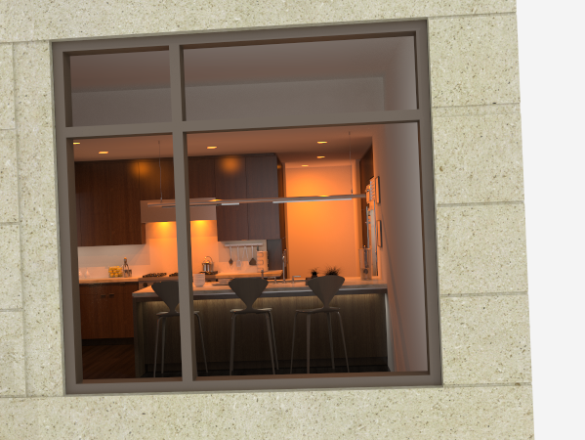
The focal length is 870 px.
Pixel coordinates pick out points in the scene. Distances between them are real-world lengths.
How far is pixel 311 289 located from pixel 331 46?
3.06 metres

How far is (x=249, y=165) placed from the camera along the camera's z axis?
1218 cm

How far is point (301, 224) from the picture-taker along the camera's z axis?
52.5 ft

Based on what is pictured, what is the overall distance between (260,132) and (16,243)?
14.7 feet

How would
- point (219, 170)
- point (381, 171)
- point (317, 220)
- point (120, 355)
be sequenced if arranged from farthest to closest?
point (317, 220)
point (219, 170)
point (120, 355)
point (381, 171)

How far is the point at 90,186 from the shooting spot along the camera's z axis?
40.2 ft

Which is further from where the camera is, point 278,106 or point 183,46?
point 278,106

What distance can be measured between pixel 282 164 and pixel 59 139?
30.0 feet

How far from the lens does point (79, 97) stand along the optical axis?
28.5ft

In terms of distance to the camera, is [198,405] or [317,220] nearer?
[198,405]

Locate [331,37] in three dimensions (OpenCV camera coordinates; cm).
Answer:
(24, -112, 533)

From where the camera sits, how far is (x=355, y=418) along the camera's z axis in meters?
5.19

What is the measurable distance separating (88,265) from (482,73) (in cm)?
859

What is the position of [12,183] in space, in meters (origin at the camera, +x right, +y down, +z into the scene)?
(-1.73, -0.23, 5.30)

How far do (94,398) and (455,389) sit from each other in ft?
7.16

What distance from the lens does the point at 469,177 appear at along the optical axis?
5.16 metres

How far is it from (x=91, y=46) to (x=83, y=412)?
226cm

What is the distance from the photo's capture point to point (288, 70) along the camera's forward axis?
8000 mm

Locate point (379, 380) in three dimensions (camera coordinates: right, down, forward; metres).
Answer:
(0.52, 0.97, 5.26)

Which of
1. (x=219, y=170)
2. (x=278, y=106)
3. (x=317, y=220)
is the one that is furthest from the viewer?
(x=317, y=220)

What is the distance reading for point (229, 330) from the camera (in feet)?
31.2

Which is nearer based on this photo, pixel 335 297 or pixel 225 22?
pixel 225 22

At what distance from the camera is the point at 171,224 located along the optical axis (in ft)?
41.1
